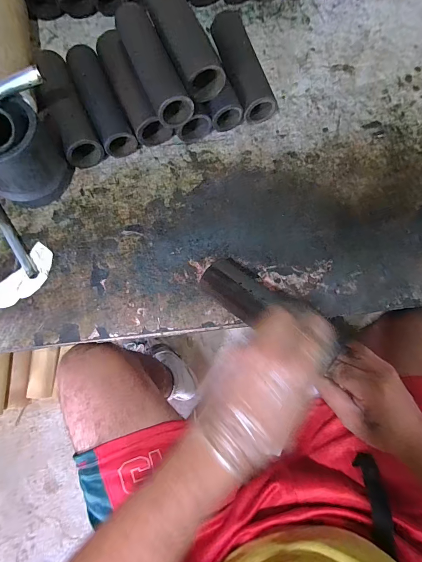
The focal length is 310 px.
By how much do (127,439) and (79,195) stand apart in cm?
34.8

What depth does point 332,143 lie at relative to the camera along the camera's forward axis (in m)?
0.490

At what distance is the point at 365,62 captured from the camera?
0.521 m

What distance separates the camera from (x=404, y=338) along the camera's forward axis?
0.476 meters

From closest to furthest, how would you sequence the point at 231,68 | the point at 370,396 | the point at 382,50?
the point at 370,396 → the point at 231,68 → the point at 382,50

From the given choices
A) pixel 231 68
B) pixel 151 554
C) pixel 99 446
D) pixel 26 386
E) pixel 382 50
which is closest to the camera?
pixel 151 554

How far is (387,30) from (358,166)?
0.901ft

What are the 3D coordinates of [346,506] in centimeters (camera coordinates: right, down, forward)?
(16.5, 27.5, 38.3)

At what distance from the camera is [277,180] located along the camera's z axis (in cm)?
47.3

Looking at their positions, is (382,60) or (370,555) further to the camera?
(382,60)

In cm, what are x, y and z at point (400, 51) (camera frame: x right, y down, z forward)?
(32.3, -39.3, 52.6)

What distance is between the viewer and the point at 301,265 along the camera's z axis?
1.449ft

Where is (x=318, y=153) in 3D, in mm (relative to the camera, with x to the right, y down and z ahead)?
(168, -200, 486)

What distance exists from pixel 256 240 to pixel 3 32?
0.481 meters

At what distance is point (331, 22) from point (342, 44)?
0.050m

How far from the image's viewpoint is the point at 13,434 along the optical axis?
0.889 metres

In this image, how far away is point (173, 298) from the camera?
1.401ft

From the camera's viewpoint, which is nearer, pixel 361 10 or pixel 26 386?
pixel 361 10

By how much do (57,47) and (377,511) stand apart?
0.835 meters

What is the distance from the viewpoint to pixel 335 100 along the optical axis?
507 millimetres

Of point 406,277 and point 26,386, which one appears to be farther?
point 26,386

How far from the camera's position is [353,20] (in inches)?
21.19

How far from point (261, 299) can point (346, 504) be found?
0.906 ft
